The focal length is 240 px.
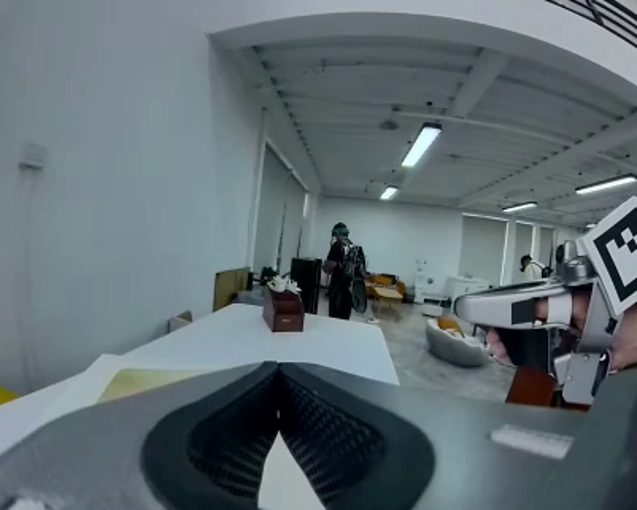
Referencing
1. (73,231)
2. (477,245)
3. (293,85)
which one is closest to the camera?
(73,231)

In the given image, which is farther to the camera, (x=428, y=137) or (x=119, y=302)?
(x=428, y=137)

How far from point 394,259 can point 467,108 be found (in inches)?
144.15

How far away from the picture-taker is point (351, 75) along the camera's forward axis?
1.953 meters

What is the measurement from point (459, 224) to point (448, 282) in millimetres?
1298

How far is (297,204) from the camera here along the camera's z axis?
15.608ft

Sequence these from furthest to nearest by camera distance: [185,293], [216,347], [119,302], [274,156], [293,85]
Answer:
1. [274,156]
2. [293,85]
3. [185,293]
4. [119,302]
5. [216,347]

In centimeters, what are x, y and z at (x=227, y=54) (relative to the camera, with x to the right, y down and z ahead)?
(-64.3, -157.5, 143.8)

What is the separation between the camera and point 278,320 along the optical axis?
2.343 ft

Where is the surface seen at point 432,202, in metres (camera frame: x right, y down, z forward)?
(2.519, -1.117, 5.088)

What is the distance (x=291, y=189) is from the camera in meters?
4.324

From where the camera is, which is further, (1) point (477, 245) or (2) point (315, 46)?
(1) point (477, 245)

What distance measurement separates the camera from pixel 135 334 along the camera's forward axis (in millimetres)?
990

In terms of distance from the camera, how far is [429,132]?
229.6 centimetres

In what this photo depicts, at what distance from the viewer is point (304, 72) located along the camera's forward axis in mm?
1940

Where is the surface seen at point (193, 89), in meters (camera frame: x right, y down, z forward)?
(-0.738, -1.033, 1.161)

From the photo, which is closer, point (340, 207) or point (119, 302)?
point (119, 302)

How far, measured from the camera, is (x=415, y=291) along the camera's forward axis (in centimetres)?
528.7

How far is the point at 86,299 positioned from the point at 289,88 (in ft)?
8.428

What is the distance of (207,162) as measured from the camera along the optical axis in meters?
1.467

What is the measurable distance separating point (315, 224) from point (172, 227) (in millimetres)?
4130

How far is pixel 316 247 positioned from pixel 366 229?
3.730 feet

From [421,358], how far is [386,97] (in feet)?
10.473
